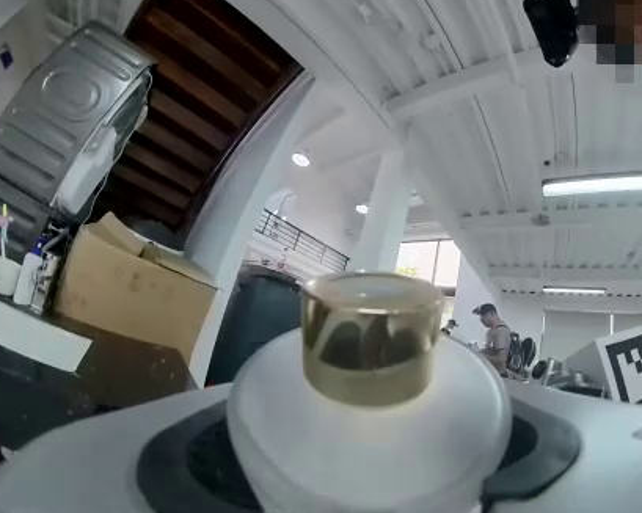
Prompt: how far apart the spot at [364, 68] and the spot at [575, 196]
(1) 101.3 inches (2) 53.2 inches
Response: (1) 101.3 inches

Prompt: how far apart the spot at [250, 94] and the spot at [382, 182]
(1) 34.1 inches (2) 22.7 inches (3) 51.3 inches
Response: (3) 51.3 inches

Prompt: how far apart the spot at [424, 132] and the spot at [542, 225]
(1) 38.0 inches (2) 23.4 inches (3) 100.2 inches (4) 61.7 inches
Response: (4) 61.7 inches

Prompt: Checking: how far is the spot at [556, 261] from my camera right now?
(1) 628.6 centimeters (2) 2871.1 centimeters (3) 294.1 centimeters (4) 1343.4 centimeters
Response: (3) 294.1 centimeters

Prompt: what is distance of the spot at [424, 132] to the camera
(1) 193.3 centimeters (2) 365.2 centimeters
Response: (1) 193.3 centimeters

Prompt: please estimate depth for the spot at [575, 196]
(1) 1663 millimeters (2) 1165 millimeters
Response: (1) 1663 millimeters

